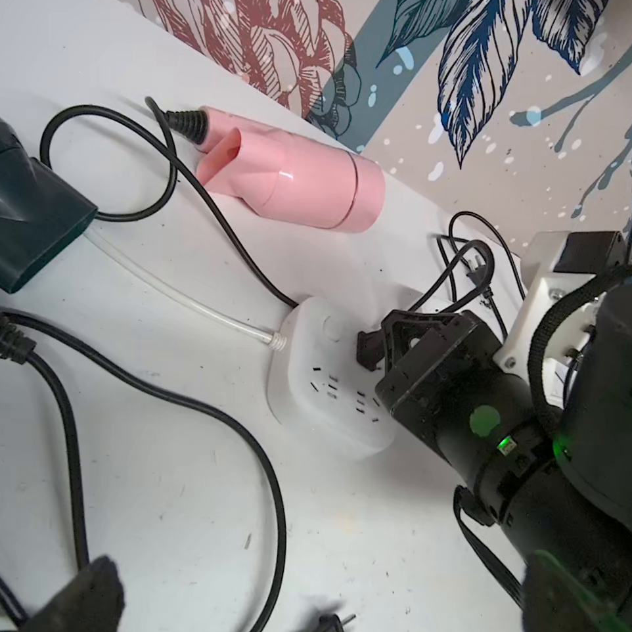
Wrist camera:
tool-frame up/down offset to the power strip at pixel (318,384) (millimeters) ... 78 down
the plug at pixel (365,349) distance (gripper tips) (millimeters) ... 238
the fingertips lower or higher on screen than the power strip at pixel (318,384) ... lower
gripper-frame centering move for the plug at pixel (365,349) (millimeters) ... 35 right / 75 down
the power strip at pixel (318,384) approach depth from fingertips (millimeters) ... 185
